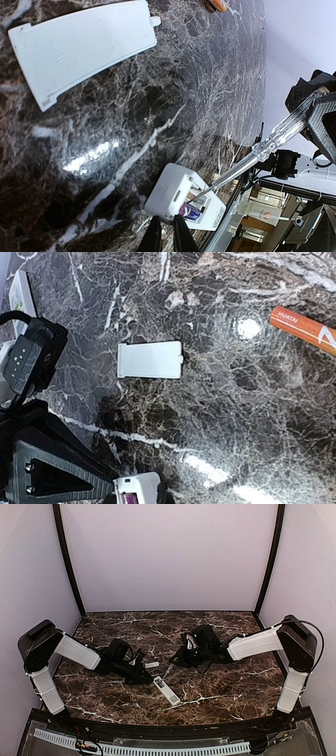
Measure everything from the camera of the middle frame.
For this image, determine the depth of the orange battery near (313, 334). Answer in a sentence. Relative to the camera, the orange battery near (313, 334) sits at a depth of 112 mm.
Who is nearer to the camera, pixel (8, 437) or pixel (265, 284)? Answer in a sentence. In the depth comparison of pixel (8, 437) and pixel (265, 284), the closer one is pixel (265, 284).
Could you work out the distance between pixel (100, 484) and the orange battery near (313, 334)? Answer in a sentence. distance from pixel (100, 484) to the orange battery near (313, 334) is roughly 164 mm
From where this photo was taken, how far away is pixel (100, 484)? Answer in a sentence. Pixel (100, 484) lies at roughly 185 mm from the camera.
So how far away from us is pixel (7, 352) in this picture? Answer in a sentence. From where the picture was taken, pixel (7, 352) is about 165 mm away.
Compute the depth of pixel (271, 442) in camera coordinates. Answer in a sentence. From the viewpoint of this photo, pixel (271, 442) is 135 mm away.
What distance is pixel (119, 458) from the camera at? Answer in a sentence. Along the camera's viewing axis, pixel (119, 458) is 218 mm out.
